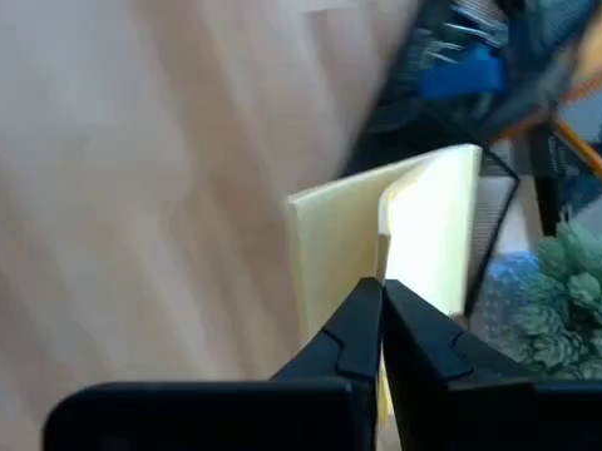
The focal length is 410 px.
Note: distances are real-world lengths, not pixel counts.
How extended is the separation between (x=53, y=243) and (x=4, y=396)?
6.9cm

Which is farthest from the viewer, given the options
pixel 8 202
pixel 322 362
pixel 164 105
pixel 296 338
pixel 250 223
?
pixel 296 338

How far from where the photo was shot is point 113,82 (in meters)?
0.198

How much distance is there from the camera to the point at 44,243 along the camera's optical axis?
192 millimetres

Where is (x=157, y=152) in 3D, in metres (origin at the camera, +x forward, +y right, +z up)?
(0.209, -0.070, 0.036)

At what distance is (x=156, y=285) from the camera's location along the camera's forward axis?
0.703ft

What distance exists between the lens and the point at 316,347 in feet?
0.223

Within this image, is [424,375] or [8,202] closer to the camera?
[424,375]

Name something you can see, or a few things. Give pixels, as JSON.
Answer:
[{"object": "orange pencil", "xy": [601, 169]}]

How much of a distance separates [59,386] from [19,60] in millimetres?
145

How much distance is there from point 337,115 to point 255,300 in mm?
122

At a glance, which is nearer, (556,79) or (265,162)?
(265,162)

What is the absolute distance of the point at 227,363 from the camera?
23.5 centimetres

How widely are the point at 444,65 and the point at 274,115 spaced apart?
126mm

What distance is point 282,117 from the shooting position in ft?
0.772

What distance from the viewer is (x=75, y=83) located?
19.1cm

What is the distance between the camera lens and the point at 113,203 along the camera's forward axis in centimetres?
20.2

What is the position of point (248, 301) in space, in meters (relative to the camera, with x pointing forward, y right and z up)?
(0.237, -0.029, -0.043)
